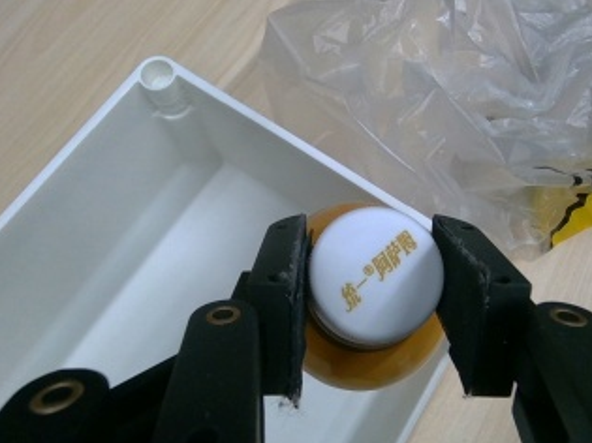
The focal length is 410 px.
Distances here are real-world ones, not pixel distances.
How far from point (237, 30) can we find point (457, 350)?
29.0cm

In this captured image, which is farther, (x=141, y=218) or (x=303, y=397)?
(x=141, y=218)

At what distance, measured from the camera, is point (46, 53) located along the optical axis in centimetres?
30.8

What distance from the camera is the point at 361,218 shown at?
93 millimetres

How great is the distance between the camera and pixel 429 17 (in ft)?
0.602

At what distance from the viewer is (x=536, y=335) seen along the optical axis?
64mm

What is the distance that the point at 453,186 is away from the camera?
0.186 metres

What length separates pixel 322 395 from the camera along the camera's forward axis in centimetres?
23.5

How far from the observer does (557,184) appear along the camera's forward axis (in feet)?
0.581

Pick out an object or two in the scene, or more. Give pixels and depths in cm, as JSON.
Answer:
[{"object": "white cap", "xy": [374, 276], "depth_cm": 8.8}]

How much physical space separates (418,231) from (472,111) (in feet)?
0.451

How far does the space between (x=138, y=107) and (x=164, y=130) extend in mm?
25

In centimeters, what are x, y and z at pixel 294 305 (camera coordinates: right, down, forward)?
(0.0, 1.6, 7.7)

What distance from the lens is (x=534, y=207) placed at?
218mm

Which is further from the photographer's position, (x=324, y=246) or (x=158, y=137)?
(x=158, y=137)

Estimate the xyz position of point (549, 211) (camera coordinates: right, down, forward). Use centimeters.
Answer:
(14.4, -0.6, 21.8)

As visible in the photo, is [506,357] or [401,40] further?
[401,40]

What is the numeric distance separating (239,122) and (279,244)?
0.131 meters
